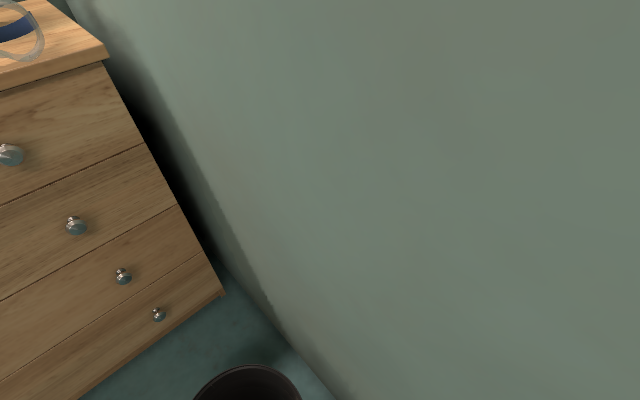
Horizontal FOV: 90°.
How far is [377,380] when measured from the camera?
472 millimetres

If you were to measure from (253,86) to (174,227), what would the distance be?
1.909 feet

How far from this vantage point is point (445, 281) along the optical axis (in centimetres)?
22.6

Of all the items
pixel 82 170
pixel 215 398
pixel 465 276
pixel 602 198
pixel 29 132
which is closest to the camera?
pixel 602 198

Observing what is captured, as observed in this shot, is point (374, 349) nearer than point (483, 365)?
No

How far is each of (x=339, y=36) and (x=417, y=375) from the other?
34.3 cm

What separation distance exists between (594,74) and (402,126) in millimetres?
87

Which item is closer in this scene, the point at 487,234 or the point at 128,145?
the point at 487,234

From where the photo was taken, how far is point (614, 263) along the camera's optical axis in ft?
0.438

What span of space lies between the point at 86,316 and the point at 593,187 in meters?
0.913

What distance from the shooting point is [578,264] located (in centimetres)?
14.6

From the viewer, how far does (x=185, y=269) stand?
860 millimetres

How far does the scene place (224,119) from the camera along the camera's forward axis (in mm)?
388

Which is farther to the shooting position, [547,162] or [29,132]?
[29,132]

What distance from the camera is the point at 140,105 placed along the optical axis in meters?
0.755

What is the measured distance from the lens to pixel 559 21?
0.107 metres

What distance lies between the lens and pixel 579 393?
18.6 centimetres

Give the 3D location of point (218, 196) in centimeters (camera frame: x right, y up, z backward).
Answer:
(-20.0, 0.7, -63.3)

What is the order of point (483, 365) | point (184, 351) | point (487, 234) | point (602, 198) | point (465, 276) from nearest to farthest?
point (602, 198) < point (487, 234) < point (465, 276) < point (483, 365) < point (184, 351)

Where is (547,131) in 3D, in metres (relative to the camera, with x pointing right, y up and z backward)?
(0.090, 0.027, -0.127)

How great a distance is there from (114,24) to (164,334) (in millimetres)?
840

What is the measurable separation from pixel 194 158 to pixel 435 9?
1.849 ft

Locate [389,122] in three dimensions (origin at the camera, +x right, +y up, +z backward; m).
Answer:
(0.040, 0.045, -0.188)
